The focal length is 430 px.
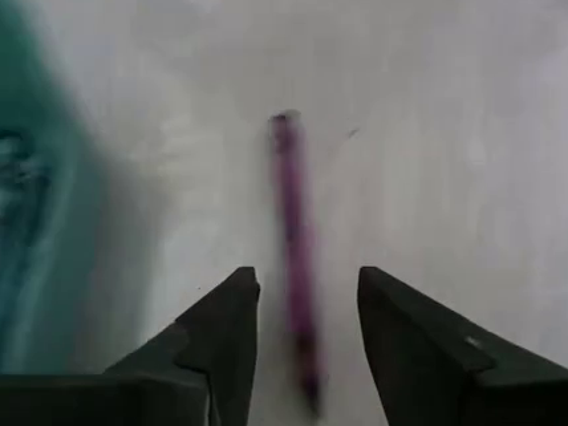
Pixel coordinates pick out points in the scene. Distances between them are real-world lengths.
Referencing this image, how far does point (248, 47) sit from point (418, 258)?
98 mm

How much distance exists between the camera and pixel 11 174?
5.11 inches

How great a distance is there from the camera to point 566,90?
152mm

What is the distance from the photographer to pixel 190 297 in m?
0.129

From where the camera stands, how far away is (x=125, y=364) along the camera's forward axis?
60 mm

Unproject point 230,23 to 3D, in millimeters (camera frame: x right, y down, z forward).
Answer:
(-21, -73, 165)

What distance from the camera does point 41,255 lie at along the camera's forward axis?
121 mm

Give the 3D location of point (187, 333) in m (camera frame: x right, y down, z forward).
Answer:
(-0.016, 0.020, 0.070)

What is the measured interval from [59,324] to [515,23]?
0.617 feet

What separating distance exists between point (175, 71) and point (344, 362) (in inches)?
4.60

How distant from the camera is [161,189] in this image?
142mm

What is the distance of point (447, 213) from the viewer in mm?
137

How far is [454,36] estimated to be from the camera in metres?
0.161

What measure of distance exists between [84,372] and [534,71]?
18.0 centimetres

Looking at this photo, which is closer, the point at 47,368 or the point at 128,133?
the point at 47,368

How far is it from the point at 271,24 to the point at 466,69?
74 mm

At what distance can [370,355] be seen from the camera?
9.7 centimetres

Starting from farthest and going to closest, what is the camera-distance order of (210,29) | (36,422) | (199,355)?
(210,29)
(199,355)
(36,422)

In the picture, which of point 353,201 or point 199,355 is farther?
point 353,201

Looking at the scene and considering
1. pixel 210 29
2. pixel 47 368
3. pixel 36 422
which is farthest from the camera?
pixel 210 29

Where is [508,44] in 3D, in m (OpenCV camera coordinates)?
(0.082, -0.062, 0.160)

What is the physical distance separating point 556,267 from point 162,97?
5.53 inches

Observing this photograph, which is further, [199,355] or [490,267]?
[490,267]
